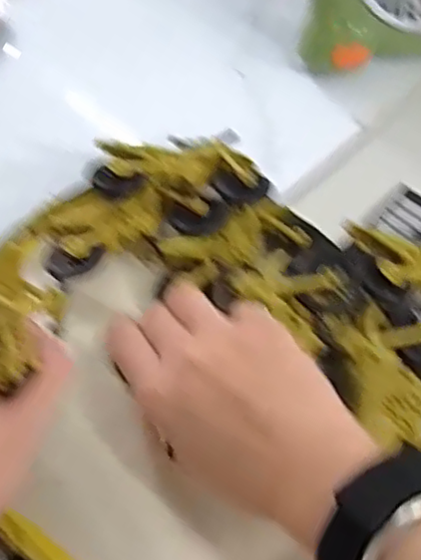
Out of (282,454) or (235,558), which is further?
(235,558)

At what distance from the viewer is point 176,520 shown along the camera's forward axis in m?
0.336

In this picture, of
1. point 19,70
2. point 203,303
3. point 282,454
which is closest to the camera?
point 282,454

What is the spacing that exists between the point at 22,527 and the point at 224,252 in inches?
7.45

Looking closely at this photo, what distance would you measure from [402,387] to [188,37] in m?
0.363

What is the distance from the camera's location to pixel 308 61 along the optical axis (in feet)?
1.729

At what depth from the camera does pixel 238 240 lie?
0.406m

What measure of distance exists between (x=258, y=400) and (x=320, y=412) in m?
0.026

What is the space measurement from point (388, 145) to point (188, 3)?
24.4 cm

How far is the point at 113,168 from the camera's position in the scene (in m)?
0.405

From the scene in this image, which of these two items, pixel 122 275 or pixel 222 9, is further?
pixel 222 9

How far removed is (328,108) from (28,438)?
0.366m

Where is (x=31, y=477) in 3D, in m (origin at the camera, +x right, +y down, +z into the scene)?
(-0.091, 0.099, 0.330)

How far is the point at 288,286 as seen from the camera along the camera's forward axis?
369 millimetres

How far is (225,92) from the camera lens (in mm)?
520

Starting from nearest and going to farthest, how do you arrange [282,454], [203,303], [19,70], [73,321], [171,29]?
1. [282,454]
2. [203,303]
3. [73,321]
4. [19,70]
5. [171,29]

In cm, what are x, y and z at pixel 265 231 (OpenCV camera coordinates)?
(3.6, -3.2, 41.2)

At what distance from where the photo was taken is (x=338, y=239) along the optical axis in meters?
0.446

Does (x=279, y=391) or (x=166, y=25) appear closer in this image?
(x=279, y=391)

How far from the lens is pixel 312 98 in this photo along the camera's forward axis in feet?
1.725

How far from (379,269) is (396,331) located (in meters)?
0.039

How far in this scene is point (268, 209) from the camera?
1.376 feet

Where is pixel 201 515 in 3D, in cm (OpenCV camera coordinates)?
(-0.5, 11.8, 33.7)
